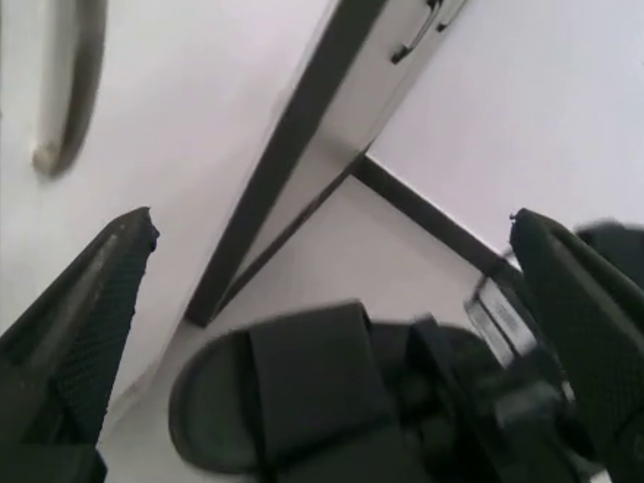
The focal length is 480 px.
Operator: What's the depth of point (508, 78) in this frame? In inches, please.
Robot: about 45.9 inches
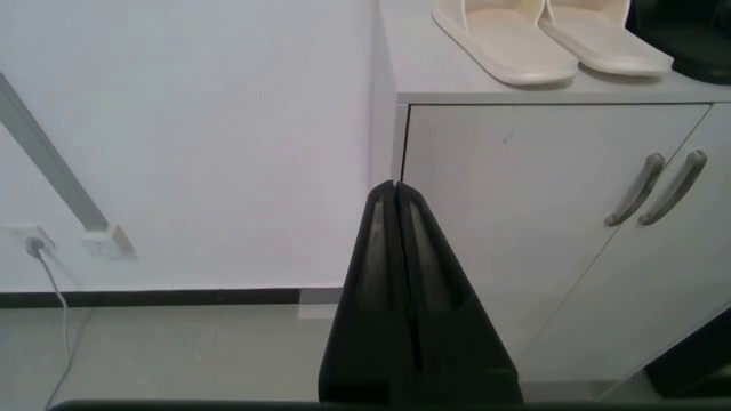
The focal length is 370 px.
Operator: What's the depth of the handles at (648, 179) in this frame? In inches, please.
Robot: about 12.3 inches
